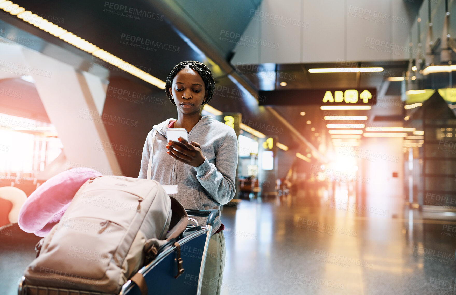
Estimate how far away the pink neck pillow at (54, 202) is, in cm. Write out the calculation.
Opposite edges: (86, 167), (25, 232)
Actual span ≈ 31.6 cm
Span in the image = √((86 - 25)² + (232 - 167)²) = 89 px
Focal length ≈ 320 px
Distance from the camera = focal length · actual span / span in the image = 320 · 31.6 / 89 = 113.6 cm
